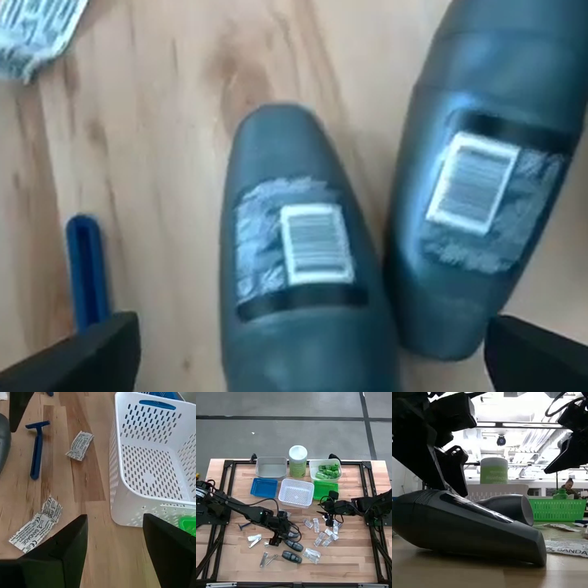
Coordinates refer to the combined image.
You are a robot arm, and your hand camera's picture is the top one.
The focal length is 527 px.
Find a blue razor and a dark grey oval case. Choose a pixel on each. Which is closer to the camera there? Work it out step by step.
Blue razor: pixel (85, 284), depth: about 15.7 cm
Dark grey oval case: pixel (303, 363), depth: about 12.2 cm
Comparison: 12.2 < 15.7
Closer to the camera: dark grey oval case
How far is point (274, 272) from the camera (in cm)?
13.1
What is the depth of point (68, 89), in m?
0.177
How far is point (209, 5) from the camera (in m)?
0.183
